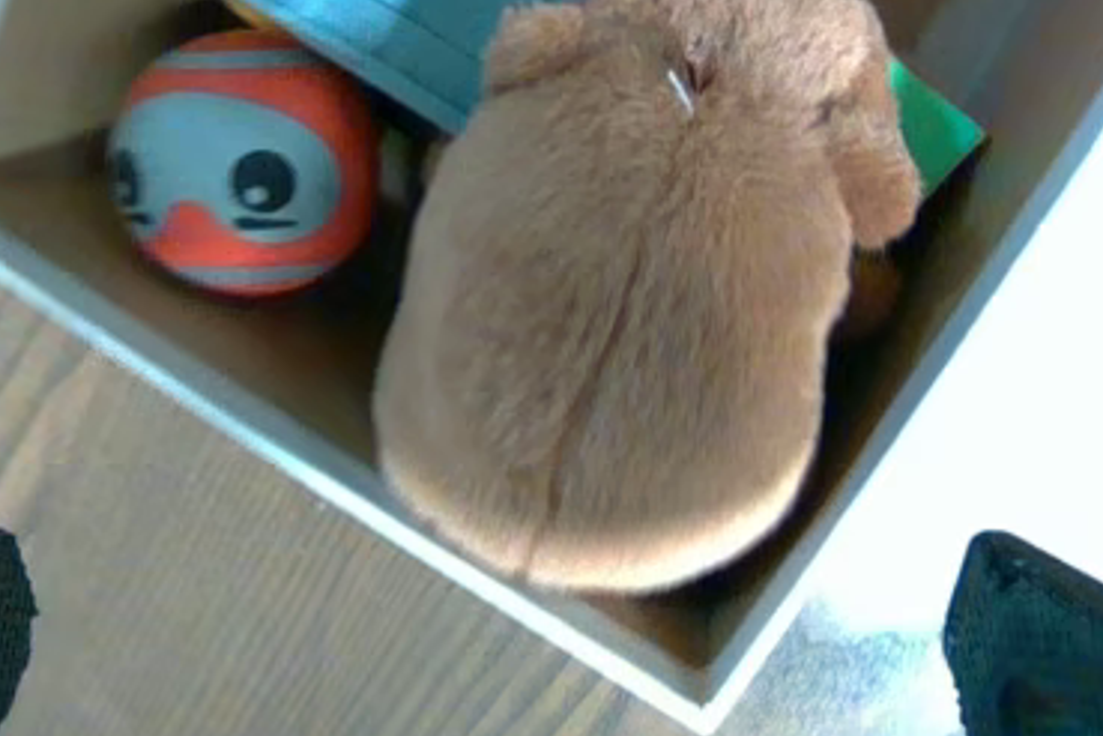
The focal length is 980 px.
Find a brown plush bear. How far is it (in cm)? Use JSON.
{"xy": [677, 172], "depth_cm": 13.3}
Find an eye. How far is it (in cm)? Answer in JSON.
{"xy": [264, 175], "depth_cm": 19.8}
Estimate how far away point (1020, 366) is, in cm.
23.2
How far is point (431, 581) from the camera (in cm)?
28.4
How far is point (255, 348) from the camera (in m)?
0.206
